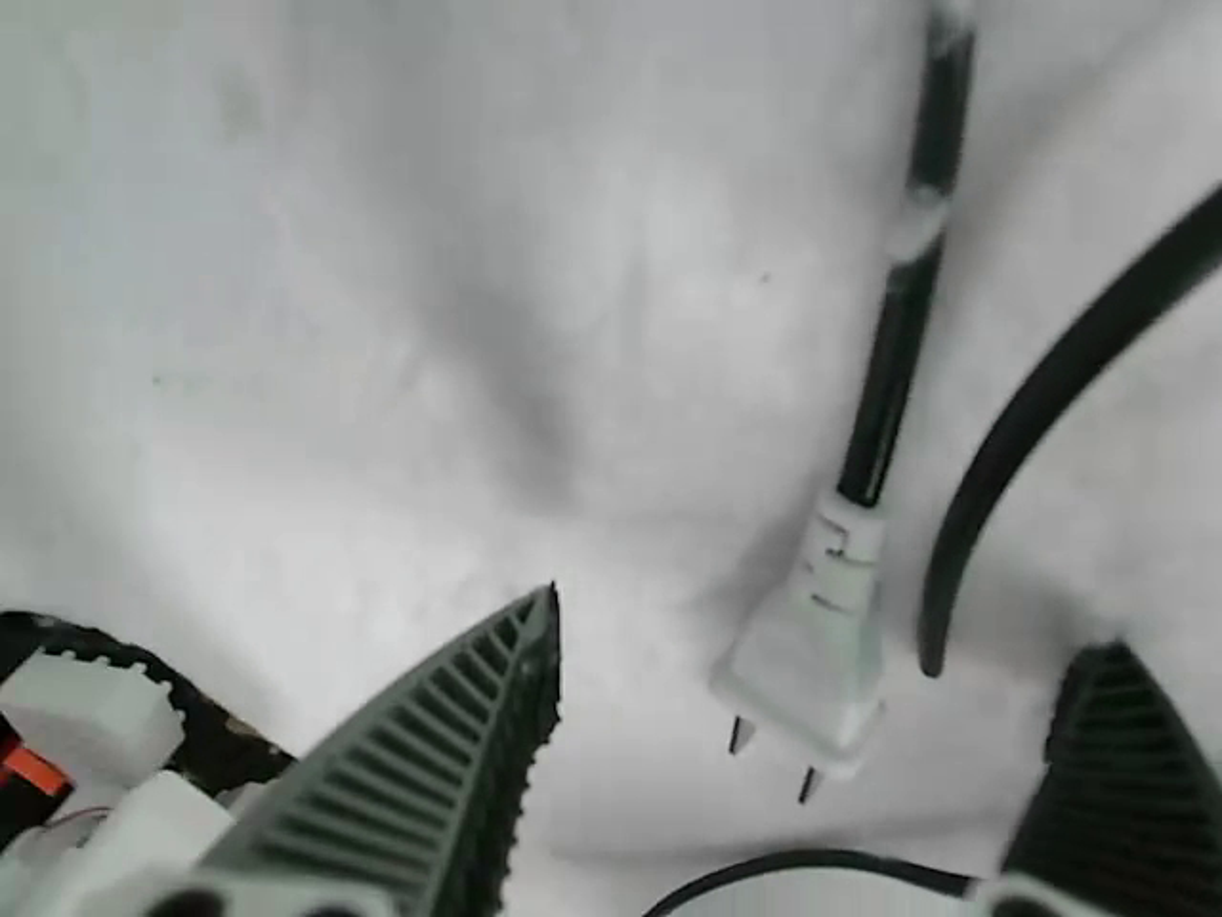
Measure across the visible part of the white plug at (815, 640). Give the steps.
Real size ≈ 1.9 cm
Opposite edges: (760, 607), (879, 680)
Size in the image = √((879 − 760)² + (680 − 607)²) = 140 px
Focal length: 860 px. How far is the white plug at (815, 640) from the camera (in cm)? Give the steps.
Depth = focal length × real size ÷ size in the image = 860 × 1.9 ÷ 140 = 11.7 cm
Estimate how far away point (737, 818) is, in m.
0.17
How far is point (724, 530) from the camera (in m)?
0.11
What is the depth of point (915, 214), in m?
0.08
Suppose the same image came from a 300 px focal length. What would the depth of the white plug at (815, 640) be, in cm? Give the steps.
Depth = focal length × real size ÷ size in the image = 300 × 1.9 ÷ 140 = 4.1 cm
